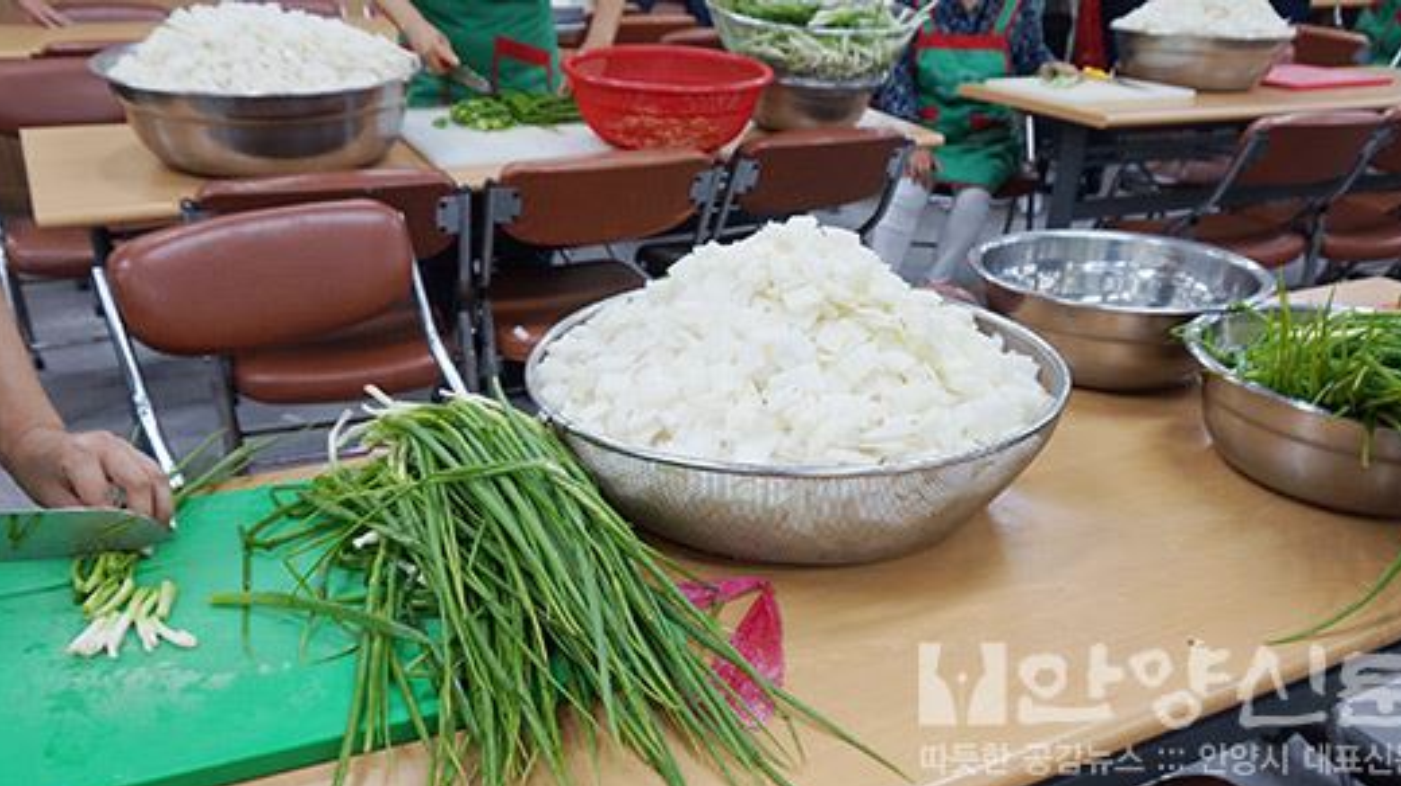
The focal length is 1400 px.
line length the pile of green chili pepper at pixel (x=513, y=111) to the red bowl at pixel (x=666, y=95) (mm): 411
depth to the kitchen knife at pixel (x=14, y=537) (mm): 1066
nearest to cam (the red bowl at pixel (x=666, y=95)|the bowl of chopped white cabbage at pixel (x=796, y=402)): bowl of chopped white cabbage
